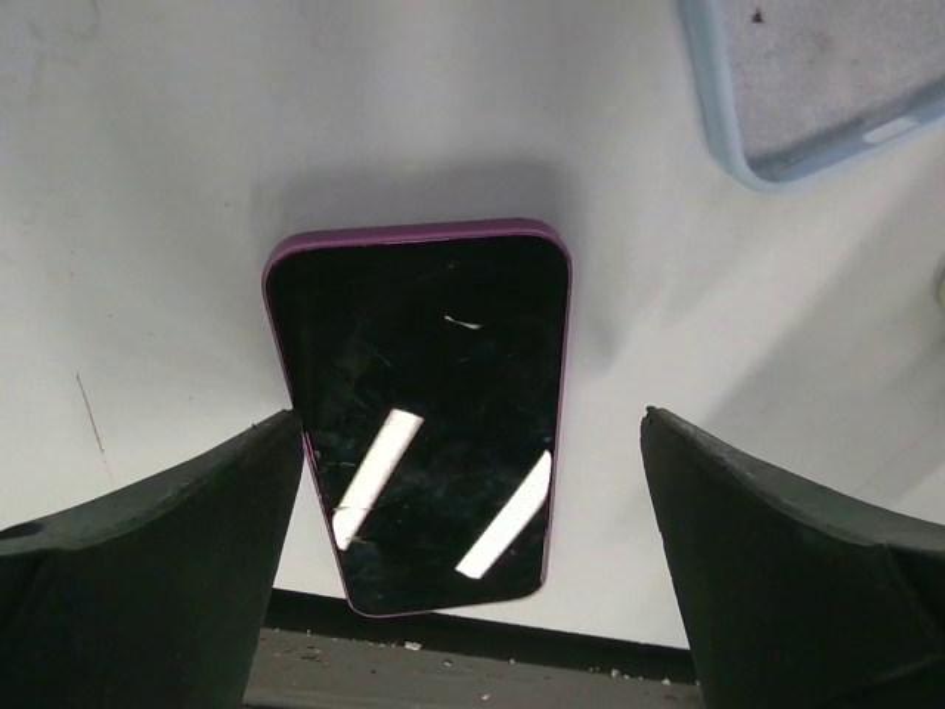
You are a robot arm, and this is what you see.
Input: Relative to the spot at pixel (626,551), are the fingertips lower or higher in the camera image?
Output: Higher
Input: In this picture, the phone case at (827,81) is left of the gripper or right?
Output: Right
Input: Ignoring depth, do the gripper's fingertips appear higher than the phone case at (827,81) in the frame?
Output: No
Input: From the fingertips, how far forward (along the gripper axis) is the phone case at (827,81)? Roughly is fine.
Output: 4 centimetres
